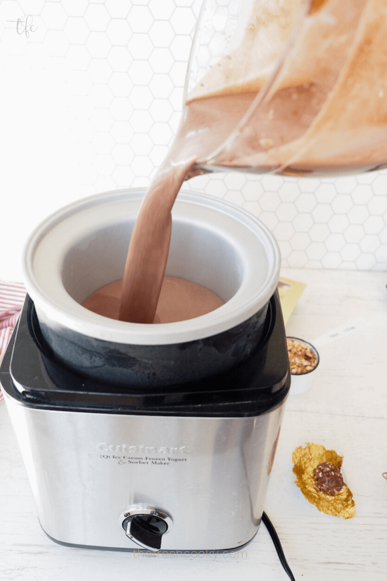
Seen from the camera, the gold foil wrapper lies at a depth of 59 centimetres.
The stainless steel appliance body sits 48 centimetres from the camera.
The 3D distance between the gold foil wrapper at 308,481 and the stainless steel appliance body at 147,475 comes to 19 centimetres.
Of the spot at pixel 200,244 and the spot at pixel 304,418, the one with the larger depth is the spot at pixel 304,418.
